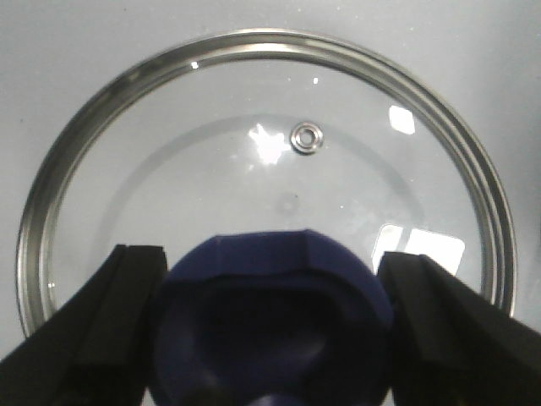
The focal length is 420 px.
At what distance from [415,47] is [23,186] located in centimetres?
18.3

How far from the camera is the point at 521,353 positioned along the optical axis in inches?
2.94

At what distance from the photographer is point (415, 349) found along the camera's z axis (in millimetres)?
84

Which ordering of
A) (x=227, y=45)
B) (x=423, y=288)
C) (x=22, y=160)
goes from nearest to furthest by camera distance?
(x=423, y=288), (x=227, y=45), (x=22, y=160)

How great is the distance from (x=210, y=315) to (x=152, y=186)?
118 millimetres

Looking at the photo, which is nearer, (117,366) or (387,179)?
(117,366)

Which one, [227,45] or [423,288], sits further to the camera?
[227,45]

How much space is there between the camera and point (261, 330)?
3.48 inches

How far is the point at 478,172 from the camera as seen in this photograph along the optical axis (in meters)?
0.17

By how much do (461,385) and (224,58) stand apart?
0.14 m

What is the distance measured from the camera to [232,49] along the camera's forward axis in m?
0.17

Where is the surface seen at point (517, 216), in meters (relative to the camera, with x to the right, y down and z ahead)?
(0.113, 0.014, 0.193)

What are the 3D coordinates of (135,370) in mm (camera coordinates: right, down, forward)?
(-27, 36, 83)

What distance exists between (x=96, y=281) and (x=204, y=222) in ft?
0.33

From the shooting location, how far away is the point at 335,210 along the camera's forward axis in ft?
0.64

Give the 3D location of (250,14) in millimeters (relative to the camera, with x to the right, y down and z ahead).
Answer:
(-9, -72, 177)

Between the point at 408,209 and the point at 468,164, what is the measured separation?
34mm

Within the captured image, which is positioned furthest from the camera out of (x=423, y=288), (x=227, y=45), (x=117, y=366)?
(x=227, y=45)

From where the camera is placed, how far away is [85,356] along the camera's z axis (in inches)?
3.03

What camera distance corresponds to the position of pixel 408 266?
106 millimetres

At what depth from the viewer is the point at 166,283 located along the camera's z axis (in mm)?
89

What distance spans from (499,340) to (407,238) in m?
0.12
